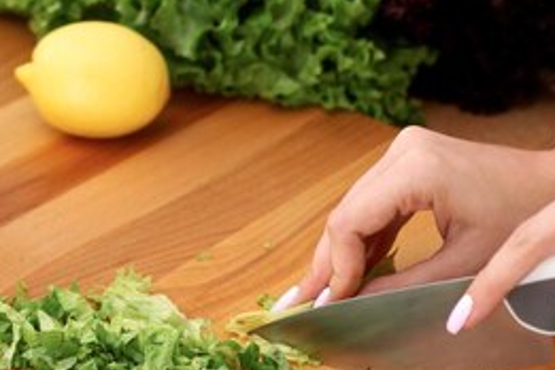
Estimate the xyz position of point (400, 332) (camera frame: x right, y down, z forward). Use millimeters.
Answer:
(82, 98, 1175)

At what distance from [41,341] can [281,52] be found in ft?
1.47

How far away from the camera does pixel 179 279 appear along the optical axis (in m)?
1.29

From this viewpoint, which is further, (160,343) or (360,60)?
(360,60)

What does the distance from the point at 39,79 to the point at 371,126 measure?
28 cm

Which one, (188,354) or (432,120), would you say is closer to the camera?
(188,354)

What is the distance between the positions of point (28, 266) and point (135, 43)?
0.79 ft

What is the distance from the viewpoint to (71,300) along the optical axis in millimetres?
1216

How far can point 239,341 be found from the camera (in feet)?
3.96

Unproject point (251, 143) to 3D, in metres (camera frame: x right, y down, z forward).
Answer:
(-0.02, -0.03, 1.48)

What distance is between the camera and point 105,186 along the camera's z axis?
1414 mm

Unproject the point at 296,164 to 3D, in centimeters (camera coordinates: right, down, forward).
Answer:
(2, -2, 145)

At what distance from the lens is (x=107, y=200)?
1.39 metres

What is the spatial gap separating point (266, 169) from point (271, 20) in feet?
0.45

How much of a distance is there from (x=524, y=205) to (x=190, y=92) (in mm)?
435

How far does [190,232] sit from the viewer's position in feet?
4.44

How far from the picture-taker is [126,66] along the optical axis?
4.71ft

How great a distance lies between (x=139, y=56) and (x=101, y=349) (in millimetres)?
373

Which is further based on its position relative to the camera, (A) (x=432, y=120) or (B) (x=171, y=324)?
(A) (x=432, y=120)

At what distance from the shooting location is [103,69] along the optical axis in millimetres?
1428

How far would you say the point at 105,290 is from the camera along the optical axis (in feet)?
4.16
